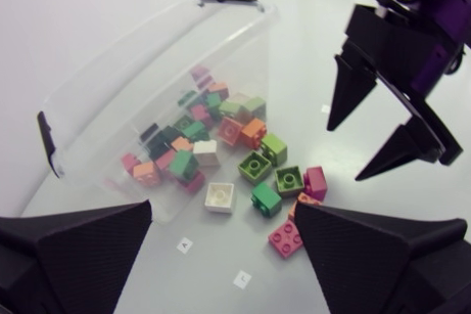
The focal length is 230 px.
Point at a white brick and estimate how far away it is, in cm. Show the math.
Position in the image: (219, 194)
Opposite edges: (219, 212), (220, 183)
Apparent size = √((220 − 219)² + (212 − 183)²) = 29 px
True size ≈ 3.7 cm
Distance from the camera = focal length × true size / apparent size = 230 × 3.7 / 29 = 29.3 cm
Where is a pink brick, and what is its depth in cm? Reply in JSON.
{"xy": [286, 239], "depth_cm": 23.0}
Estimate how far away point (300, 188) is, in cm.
26.2
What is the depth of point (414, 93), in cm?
13.2
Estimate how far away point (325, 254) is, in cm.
7.5
